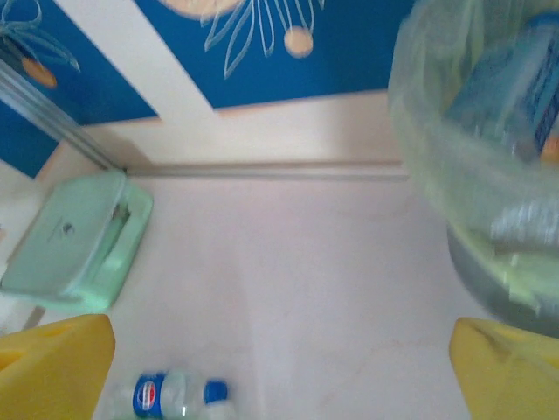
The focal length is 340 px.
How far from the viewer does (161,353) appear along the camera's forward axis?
51.3 cm

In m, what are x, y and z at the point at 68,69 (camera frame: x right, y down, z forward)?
(-0.358, -0.240, 0.581)

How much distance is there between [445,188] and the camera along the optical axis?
18.8 cm

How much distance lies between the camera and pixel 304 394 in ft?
1.325

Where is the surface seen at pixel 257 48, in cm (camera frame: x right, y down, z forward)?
(-2.6, -20.3, 43.1)

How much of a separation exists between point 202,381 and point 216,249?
20.3 cm

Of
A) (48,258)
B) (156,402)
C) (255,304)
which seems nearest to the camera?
(156,402)

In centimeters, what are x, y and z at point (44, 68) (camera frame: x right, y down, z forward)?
(-41.0, -24.9, 59.8)

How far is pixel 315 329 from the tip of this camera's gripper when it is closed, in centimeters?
36.8

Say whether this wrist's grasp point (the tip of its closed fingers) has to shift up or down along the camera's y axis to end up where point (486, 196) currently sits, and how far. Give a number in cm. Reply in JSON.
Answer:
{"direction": "up", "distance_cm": 4.0}

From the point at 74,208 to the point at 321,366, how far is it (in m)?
0.540

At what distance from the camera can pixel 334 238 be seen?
49.7cm

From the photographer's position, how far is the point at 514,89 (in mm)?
218

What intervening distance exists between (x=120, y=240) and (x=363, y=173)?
434 millimetres

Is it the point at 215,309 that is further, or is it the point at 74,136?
the point at 74,136

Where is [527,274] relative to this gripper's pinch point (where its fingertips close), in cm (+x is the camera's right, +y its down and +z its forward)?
(15.0, 0.5, 11.3)

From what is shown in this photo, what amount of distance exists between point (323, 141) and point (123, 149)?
47.8 centimetres

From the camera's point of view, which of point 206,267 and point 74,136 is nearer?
point 206,267

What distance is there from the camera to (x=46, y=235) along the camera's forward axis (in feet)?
2.114

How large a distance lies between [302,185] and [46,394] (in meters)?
0.516

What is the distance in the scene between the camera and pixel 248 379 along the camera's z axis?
1.444 feet

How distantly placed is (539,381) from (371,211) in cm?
44.0

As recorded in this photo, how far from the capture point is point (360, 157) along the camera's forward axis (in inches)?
21.83

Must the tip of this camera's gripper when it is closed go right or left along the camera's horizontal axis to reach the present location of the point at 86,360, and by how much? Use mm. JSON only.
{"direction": "left", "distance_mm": 48}

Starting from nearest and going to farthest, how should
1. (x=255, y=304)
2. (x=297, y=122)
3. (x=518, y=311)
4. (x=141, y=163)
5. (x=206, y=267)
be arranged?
(x=518, y=311) < (x=255, y=304) < (x=297, y=122) < (x=206, y=267) < (x=141, y=163)

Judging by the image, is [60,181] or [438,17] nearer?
[438,17]

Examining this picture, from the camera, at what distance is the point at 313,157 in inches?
23.31
